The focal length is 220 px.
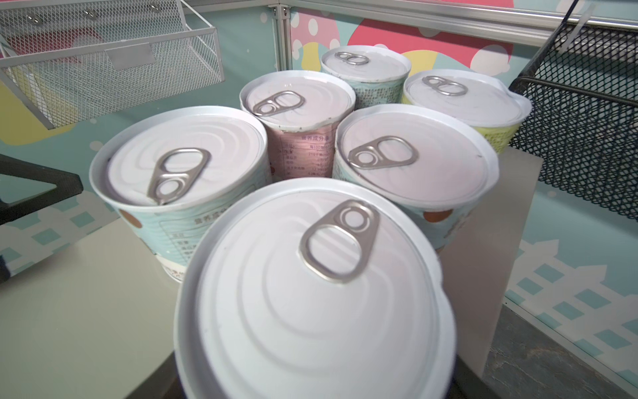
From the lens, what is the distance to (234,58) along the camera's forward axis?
0.550 m

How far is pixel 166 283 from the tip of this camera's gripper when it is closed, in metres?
0.087

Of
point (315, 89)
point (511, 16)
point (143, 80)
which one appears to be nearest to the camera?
point (315, 89)

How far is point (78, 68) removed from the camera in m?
0.273

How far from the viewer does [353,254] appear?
0.229ft

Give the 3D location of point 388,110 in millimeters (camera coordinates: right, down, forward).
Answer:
(45, -44, 133)

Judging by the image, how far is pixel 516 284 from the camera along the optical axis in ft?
1.515

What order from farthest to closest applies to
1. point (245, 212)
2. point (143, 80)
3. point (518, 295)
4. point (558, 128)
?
1. point (518, 295)
2. point (143, 80)
3. point (558, 128)
4. point (245, 212)

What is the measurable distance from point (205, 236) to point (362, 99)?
0.487 ft

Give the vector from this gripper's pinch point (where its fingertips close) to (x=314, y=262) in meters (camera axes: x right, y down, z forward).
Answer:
(0.001, -0.030, -0.027)

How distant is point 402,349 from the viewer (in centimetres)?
5.2

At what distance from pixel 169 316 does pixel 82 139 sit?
508mm

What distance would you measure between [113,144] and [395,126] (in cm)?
14.2

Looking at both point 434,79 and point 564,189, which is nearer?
point 434,79

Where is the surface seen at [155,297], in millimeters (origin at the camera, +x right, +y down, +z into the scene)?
(-85, 54, 120)

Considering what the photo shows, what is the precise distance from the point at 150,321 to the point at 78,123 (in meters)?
0.498

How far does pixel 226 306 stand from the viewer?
59mm

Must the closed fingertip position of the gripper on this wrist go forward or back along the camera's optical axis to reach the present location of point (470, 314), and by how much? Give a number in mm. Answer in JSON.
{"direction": "forward", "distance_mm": 22}

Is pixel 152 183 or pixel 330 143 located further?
pixel 330 143

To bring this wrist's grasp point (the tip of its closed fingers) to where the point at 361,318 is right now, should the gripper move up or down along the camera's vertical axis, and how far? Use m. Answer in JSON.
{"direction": "up", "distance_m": 0.020}

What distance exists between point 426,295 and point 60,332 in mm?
164

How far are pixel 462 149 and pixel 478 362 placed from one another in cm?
9.3

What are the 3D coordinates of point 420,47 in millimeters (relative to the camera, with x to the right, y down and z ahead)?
(191, -239, 398)

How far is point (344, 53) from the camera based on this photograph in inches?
8.04

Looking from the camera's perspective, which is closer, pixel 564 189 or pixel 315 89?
pixel 315 89

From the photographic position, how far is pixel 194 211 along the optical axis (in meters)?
0.087

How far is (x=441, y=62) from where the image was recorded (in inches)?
15.17
